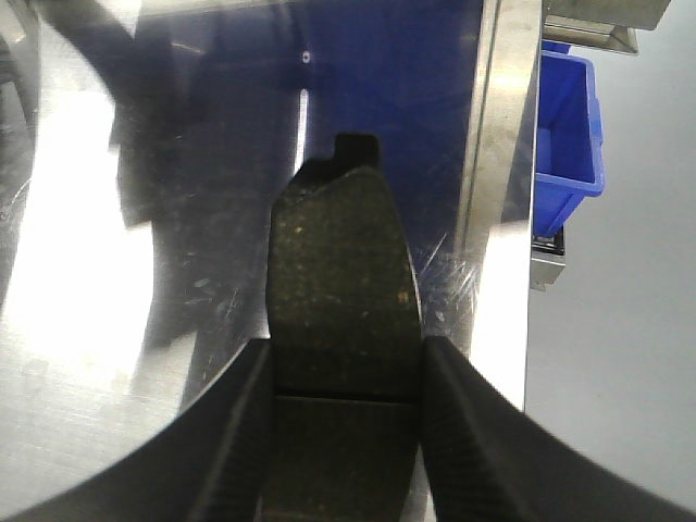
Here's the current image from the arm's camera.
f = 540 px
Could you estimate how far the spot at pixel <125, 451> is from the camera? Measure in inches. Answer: 11.5 in.
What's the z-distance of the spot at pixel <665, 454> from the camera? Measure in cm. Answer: 100.7 cm.
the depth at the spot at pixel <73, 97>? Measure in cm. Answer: 46.4 cm.
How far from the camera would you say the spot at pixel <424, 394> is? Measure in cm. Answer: 11.3 cm.
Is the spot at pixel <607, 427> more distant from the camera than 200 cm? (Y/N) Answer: N.
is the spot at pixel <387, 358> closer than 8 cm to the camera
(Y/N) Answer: N.
